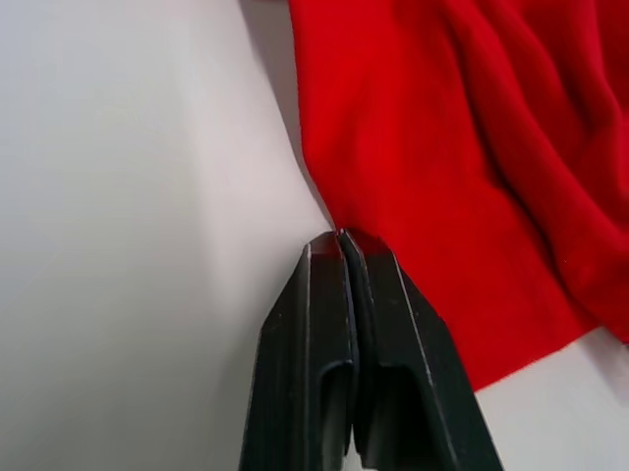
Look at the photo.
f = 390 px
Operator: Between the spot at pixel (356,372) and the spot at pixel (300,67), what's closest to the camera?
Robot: The spot at pixel (356,372).
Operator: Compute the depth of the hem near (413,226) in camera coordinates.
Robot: ~4.0 inches.
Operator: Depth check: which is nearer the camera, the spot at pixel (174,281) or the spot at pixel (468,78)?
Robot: The spot at pixel (174,281).
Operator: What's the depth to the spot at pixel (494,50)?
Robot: ~4.6 inches.
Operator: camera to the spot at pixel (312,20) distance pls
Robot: ~4.0 inches.
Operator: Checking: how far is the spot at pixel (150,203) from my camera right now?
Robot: ~3.7 inches.
